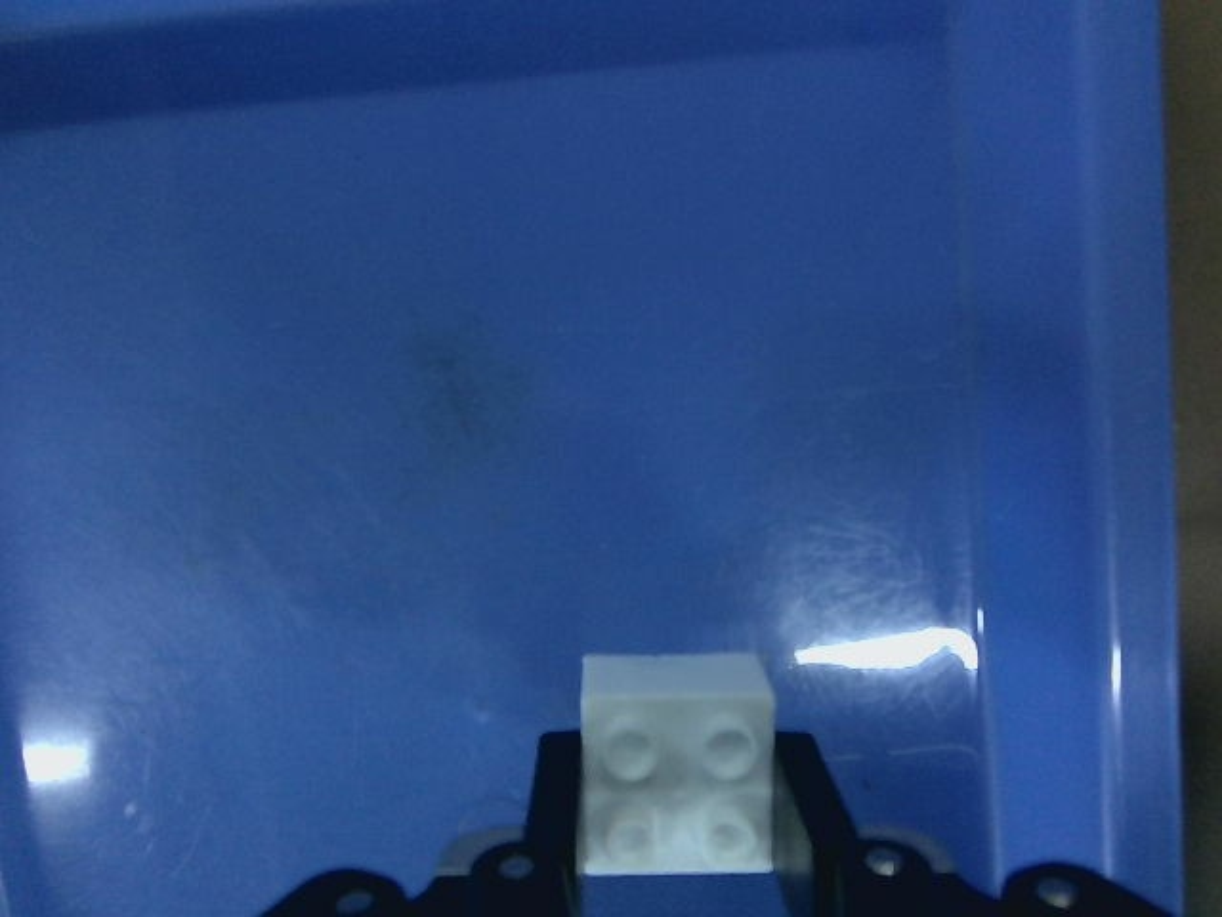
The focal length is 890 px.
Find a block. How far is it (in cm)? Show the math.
Location: (676, 726)
Opposite edges: (676, 656), (676, 872)
Size in pixels = 872 − 656 = 216 px
Actual size ≈ 3.6 cm
Depth = focal length × actual size ÷ size in pixels = 890 × 3.6 ÷ 216 = 14.8 cm
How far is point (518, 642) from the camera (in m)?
0.19
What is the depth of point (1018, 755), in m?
0.19
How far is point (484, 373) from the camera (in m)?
0.18
